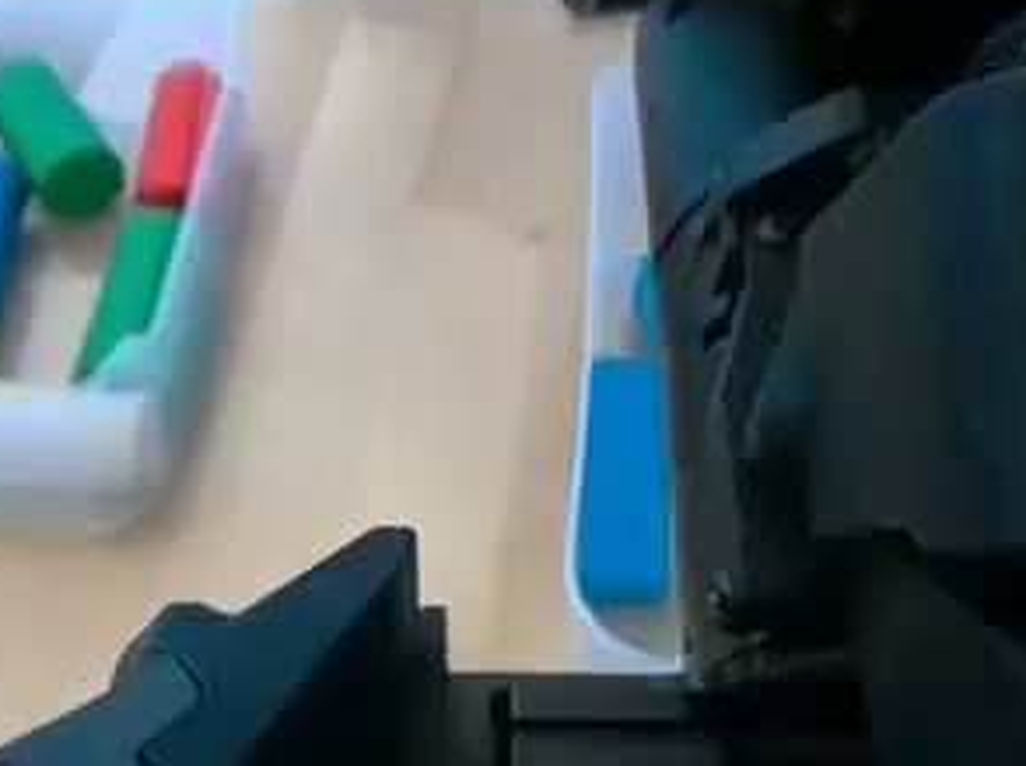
open gripper how much for the green cylinder block at pixel (47, 131), in inches? No need to be exact.
1
